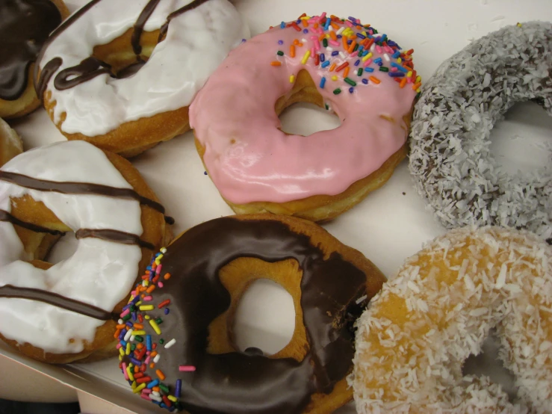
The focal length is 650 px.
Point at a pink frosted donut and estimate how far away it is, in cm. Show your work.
Pixel: (324, 83)
Edges: (208, 170), (411, 60)
Size in pixels = √((411 − 208)² + (170 − 60)²) = 231 px
True size ≈ 8.7 cm
Depth = focal length × true size ÷ size in pixels = 650 × 8.7 ÷ 231 = 24.5 cm
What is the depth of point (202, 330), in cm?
22.5
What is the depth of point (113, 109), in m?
0.259
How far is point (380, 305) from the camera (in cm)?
20.6
